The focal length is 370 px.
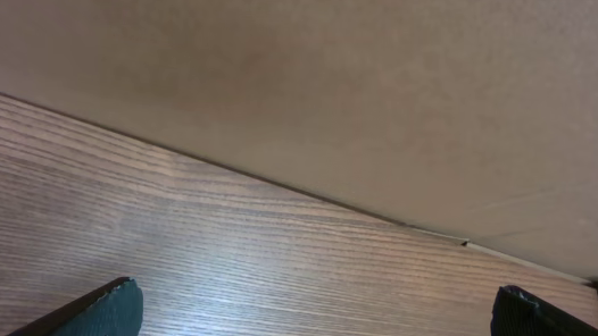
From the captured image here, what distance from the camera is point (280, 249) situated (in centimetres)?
37.5

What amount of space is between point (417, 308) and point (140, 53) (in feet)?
1.297

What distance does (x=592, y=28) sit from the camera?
16.1 cm

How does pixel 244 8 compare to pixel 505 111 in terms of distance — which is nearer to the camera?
pixel 244 8

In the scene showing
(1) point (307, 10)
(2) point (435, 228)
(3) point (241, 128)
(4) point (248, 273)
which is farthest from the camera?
(2) point (435, 228)

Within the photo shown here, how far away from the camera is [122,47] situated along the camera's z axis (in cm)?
22.6

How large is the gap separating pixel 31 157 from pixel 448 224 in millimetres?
432

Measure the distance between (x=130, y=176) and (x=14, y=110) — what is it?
0.099 meters

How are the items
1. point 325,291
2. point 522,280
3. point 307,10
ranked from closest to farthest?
point 307,10
point 325,291
point 522,280

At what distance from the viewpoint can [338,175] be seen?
35.8 centimetres

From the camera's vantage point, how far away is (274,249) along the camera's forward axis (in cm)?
37.3

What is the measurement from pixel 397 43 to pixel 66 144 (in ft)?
0.910

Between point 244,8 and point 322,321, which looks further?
point 322,321

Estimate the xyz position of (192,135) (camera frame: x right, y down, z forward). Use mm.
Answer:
(-91, -28, 323)

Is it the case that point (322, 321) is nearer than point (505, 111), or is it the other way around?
point (505, 111)

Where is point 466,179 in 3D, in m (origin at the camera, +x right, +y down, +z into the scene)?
(0.154, 0.011, 0.330)

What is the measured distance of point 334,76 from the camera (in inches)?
8.71

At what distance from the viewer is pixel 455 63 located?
0.195 m

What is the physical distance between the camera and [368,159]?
12.51 inches

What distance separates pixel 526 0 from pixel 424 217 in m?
0.319

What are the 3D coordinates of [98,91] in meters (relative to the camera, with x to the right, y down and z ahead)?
(-0.146, -0.056, 0.277)

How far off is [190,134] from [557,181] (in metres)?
0.320

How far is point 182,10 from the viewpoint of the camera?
191 mm
